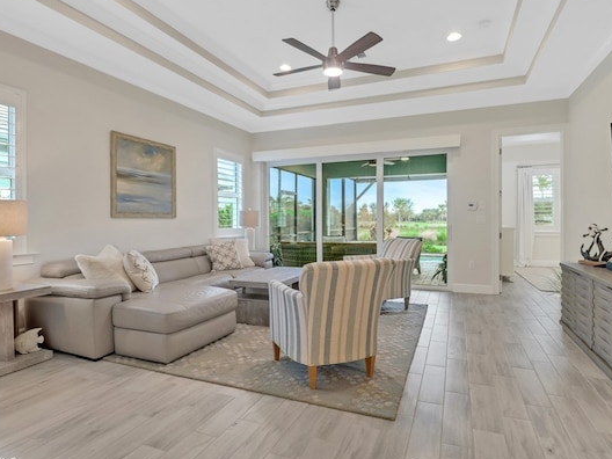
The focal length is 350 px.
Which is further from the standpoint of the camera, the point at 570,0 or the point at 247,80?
the point at 247,80

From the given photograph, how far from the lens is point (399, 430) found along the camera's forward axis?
192 cm

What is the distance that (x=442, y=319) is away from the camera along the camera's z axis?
408 cm

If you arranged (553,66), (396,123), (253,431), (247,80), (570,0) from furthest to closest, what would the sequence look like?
(396,123) > (247,80) > (553,66) > (570,0) > (253,431)

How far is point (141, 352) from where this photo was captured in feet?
9.56

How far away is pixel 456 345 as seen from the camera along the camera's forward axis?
3.21 m

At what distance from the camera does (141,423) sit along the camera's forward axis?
2.02 meters

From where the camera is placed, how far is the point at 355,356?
2509mm

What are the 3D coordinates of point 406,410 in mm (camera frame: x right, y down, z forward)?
(605, 1092, 2121)

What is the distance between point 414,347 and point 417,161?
143 inches

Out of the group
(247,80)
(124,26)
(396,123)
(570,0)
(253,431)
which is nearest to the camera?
(253,431)

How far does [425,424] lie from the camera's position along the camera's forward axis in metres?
1.97

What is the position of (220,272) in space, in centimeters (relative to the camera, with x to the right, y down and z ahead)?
(-117, 60, 487)

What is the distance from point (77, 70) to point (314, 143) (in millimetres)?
3743

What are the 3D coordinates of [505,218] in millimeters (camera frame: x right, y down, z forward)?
(4867, -269, 8552)

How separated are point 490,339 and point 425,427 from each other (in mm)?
1806

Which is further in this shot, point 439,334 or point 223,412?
point 439,334

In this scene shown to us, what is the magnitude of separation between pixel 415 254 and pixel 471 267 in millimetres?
1397

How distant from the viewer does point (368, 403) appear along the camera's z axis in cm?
219

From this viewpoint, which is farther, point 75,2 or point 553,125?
point 553,125

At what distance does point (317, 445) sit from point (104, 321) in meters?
2.10

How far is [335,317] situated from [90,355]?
2.07 m

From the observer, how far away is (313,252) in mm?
6776
